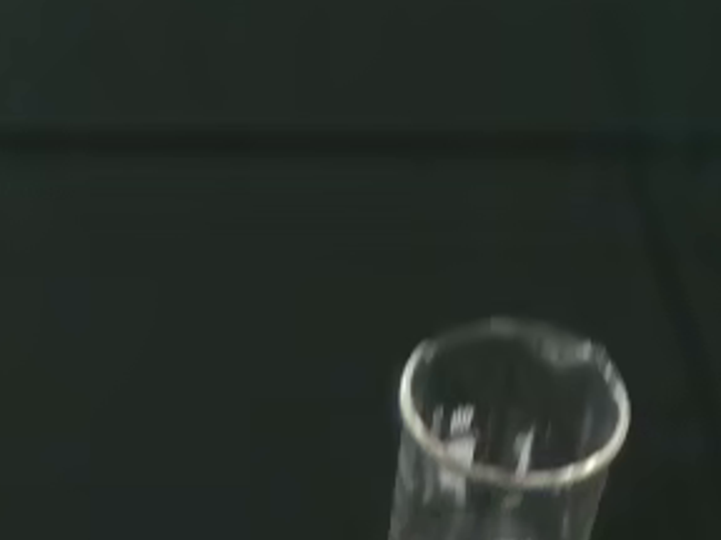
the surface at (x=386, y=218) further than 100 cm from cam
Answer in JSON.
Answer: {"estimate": false}
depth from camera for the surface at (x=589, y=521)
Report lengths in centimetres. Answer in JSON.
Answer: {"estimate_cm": 47.1}
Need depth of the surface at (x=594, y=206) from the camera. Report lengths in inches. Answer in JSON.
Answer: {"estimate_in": 26.6}
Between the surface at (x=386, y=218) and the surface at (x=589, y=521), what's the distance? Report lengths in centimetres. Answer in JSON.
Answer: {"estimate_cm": 22.0}
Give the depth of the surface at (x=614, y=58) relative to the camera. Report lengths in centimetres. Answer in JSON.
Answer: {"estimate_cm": 75.8}
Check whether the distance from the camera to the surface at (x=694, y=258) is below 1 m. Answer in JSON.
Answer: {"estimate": true}
